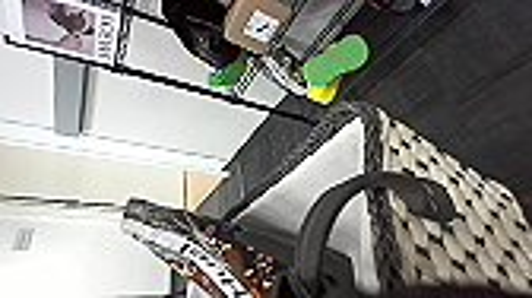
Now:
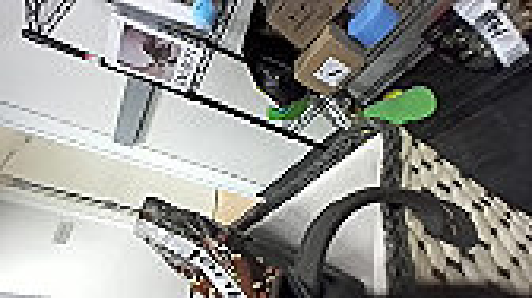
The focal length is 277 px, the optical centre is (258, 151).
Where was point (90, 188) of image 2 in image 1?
[45, 189]
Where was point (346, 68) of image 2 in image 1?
[274, 20]
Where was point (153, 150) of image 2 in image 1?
[103, 138]
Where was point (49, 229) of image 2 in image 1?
[5, 237]
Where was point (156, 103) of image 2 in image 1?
[94, 84]
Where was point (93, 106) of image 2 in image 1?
[23, 97]
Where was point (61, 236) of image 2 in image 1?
[22, 242]
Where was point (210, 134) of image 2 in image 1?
[160, 113]
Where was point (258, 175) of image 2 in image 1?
[218, 150]
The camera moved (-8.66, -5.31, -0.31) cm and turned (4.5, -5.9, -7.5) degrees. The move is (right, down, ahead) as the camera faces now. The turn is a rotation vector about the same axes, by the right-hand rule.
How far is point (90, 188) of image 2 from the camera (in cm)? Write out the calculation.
Match in image 1: (45, 189)
Lens distortion: small
Corrected for the turn = (45, 189) rotated by (-4.5, 5.9, 7.5) degrees = (81, 183)
Shift in x = 81 - 90 = -9 px, too small to triangulate
Depth by eye ≈ 267.8 cm
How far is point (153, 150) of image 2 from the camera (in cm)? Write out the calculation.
Match in image 1: (103, 138)
Lens distortion: small
Corrected for the turn = (103, 138) rotated by (-4.5, 5.9, 7.5) degrees = (140, 143)
Shift in x = 140 - 153 = -13 px
Pixels from centre = 140 - 258 = -118 px
Depth = (focal length * move right - pixels from centre * move ahead) / shift = (277 * (-8.66) - (-118) * (-0.31)) / (-13) = (-2398.82 - 36.58) / (-13) = -2435.4 / (-13) = 187.3 cm
